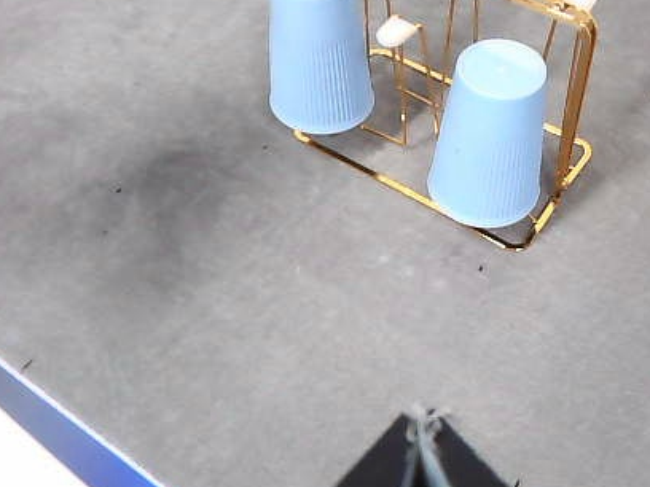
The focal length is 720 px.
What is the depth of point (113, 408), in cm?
48.4
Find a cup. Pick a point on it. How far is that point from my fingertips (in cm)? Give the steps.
Where the fingertips would meet: pixel (426, 430), depth: about 13.4 cm
Cup: pixel (321, 80), depth: about 49.4 cm
Ahead = object depth - fingertip depth = 49.4 - 13.4 = 36.0 cm
Right of the fingertips: about -7.3 cm
Down from the fingertips: about -17.2 cm
Distance = sqrt(ahead^2 + right^2 + down^2) = sqrt(36.0^2 + (-7.3)^2 + (-17.2)^2) = 40.6 cm
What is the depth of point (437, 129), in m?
0.605
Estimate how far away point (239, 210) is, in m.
0.568
